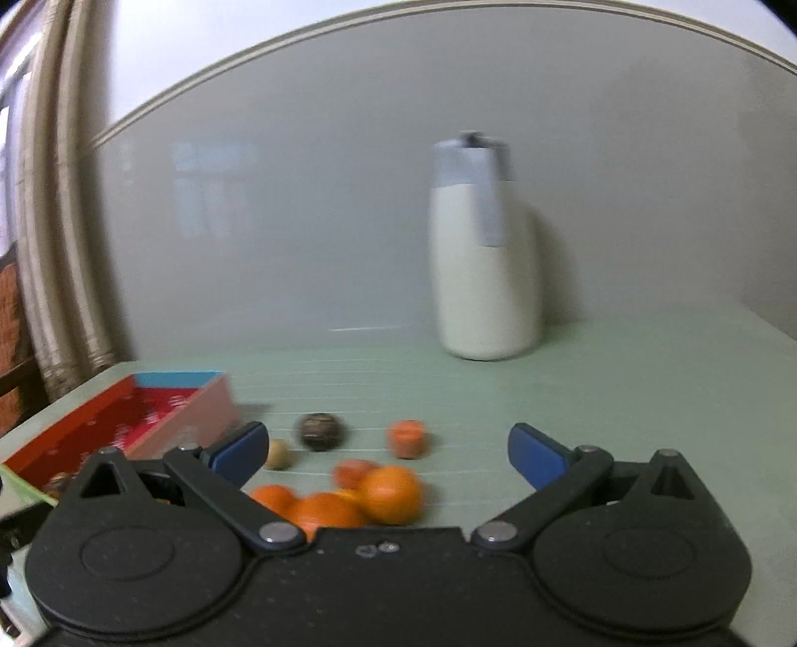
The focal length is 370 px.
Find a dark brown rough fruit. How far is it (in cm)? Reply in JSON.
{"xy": [322, 432], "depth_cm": 30.7}
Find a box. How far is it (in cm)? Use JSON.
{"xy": [148, 414], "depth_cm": 40.7}
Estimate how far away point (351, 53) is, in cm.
46.1
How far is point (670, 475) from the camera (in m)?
0.069
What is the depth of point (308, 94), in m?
0.495
